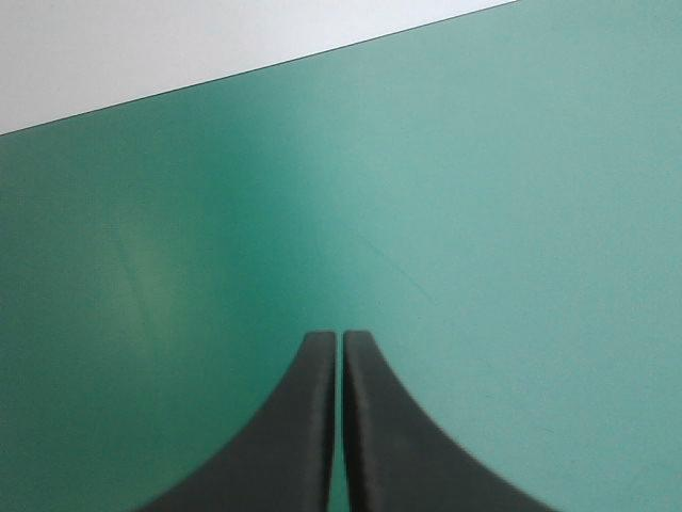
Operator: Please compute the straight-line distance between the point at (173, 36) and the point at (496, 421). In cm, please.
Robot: Approximately 49.5 cm.
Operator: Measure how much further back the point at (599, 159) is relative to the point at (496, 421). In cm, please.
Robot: Approximately 9.2 cm.
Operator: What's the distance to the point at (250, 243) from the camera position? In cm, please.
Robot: Approximately 49.3 cm.
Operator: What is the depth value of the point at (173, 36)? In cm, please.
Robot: Approximately 57.7 cm.
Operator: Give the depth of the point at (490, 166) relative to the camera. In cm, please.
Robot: Approximately 50.0 cm.
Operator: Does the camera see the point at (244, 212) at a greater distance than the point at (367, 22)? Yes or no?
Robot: No.
